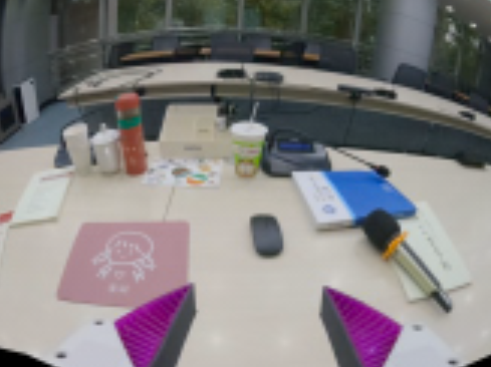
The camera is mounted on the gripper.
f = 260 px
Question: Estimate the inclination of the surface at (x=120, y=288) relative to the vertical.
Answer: approximately 90 degrees

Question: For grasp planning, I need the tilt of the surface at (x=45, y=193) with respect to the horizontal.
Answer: approximately 0 degrees

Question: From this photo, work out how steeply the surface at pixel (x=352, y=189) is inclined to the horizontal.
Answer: approximately 2 degrees

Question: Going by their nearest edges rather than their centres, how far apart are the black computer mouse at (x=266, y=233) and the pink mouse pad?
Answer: approximately 12.6 centimetres

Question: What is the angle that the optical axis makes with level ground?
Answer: approximately 34 degrees

